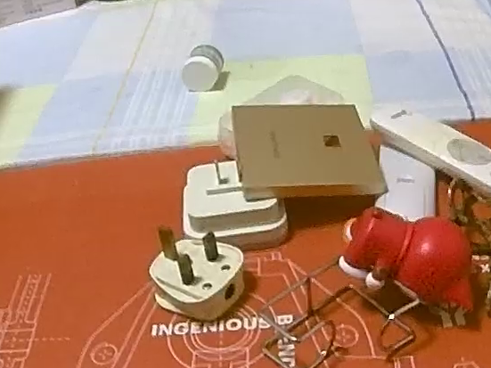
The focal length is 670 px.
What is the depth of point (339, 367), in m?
0.342
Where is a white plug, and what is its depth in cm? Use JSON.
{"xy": [197, 279], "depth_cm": 37.3}
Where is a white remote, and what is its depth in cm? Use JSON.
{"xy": [451, 154], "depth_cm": 43.5}
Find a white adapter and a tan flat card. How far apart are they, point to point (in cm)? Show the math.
White adapter: pixel (233, 212), depth ≈ 40.0 cm
Tan flat card: pixel (308, 154), depth ≈ 42.5 cm
Offset in the image plane ≈ 6.1 cm
Depth offset = 42.5 − 40.0 = 2.5 cm
Total distance = √(offset in the image plane² + depth offset²) = √(6.1² + 2.5²) = 6.6 cm
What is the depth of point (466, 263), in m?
0.338
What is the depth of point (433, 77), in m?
0.554
